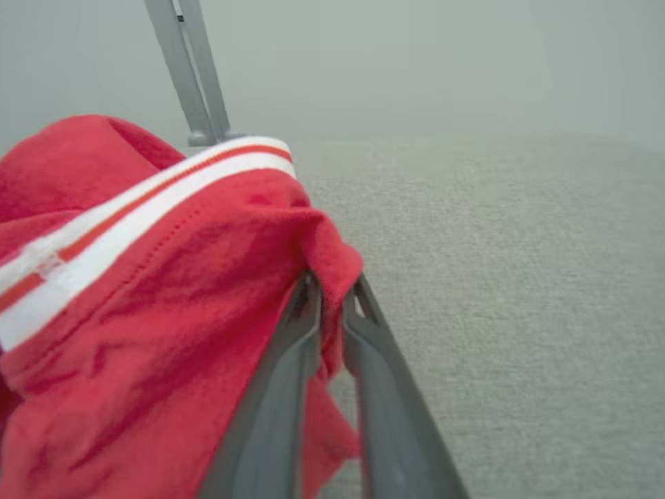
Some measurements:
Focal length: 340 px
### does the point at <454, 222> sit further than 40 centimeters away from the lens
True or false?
False.

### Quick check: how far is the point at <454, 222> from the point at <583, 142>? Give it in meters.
0.195 meters.

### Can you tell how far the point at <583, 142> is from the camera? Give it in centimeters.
32.1 centimeters.

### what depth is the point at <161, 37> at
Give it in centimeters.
51.2 centimeters.

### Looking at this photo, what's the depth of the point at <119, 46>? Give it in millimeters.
516 millimeters.

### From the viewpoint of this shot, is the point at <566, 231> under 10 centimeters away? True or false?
False.

